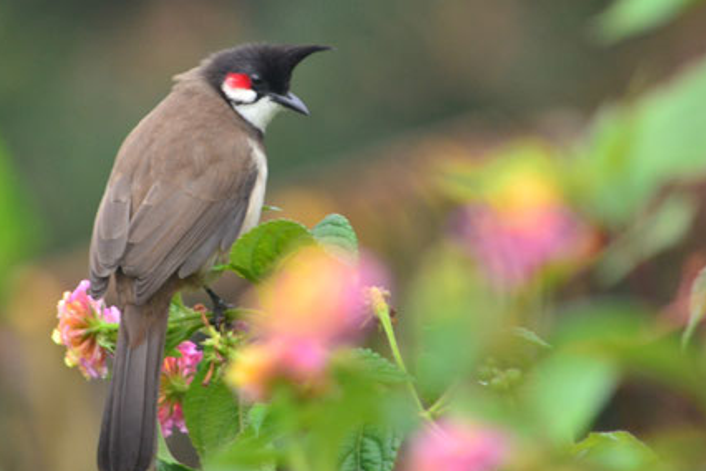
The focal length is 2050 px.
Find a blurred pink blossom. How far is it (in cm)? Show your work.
Pixel: (305, 319)
Edges: (242, 392), (362, 257)
Size in pixels = √((362 - 242)² + (392 - 257)²) = 181 px
Physical size ≈ 4.4 cm
Distance = focal length × physical size / size in pixels = 2050 × 4.4 / 181 = 49.8 cm
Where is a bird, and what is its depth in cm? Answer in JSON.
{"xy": [179, 219], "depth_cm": 99.2}
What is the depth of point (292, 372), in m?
0.497
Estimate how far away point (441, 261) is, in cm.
48.0
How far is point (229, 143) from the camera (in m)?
1.050
